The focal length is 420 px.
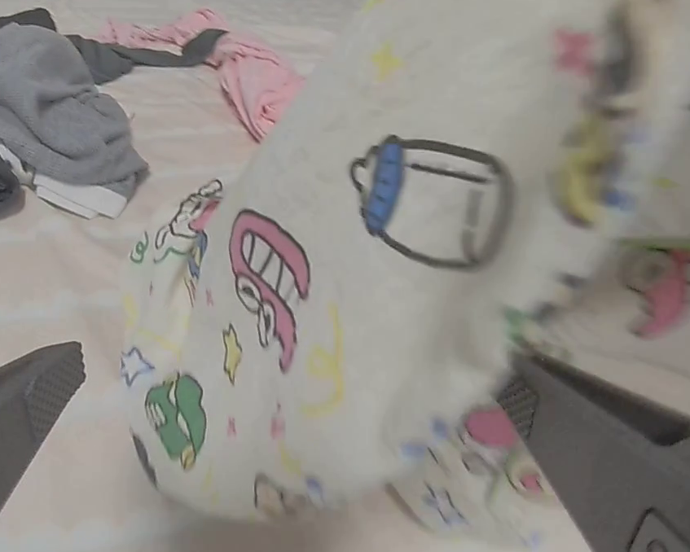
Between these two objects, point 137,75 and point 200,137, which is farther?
point 137,75

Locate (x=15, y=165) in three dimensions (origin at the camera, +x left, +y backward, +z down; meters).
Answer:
(0.283, -0.291, -0.078)

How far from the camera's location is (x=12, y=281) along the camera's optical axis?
0.852 ft

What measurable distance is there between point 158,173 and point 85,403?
0.786ft

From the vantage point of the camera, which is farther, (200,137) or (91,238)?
(200,137)

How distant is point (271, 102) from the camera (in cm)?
44.3

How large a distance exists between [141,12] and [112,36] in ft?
0.54

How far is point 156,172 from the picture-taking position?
38.8 centimetres

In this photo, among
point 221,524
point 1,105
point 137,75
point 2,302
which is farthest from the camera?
point 137,75

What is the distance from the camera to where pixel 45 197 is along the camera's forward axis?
0.30 meters

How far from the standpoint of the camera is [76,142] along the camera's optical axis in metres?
0.31

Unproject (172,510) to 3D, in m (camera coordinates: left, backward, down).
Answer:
(0.086, -0.215, 0.132)

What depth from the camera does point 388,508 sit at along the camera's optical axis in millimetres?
254

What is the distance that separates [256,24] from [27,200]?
614 millimetres

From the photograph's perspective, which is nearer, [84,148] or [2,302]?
[2,302]

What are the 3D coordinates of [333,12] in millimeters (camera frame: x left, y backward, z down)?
(13, -915, -646)

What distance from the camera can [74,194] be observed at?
0.31 metres

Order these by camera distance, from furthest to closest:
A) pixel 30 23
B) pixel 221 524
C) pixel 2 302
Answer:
pixel 30 23, pixel 2 302, pixel 221 524

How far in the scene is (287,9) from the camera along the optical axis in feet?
2.81

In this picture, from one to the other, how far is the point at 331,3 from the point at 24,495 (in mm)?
1158

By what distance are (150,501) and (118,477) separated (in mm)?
22

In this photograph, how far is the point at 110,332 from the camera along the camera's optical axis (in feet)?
0.87

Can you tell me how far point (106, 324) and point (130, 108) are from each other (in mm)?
315
